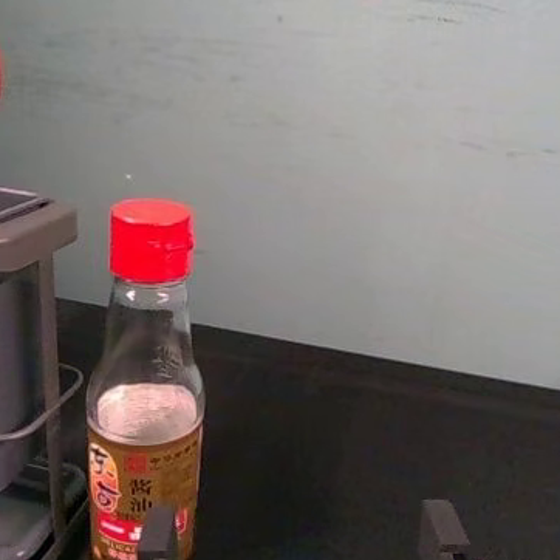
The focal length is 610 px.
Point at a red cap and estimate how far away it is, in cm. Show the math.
Pixel: (150, 228)
Edges: (110, 241), (192, 241)
Span in the image = 192 - 110 = 82 px
Actual span: about 2.8 cm
Depth = focal length * actual span / span in the image = 610 * 2.8 / 82 = 20.8 cm
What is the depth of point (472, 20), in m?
0.657
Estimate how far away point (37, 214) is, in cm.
22.6
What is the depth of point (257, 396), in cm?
43.7
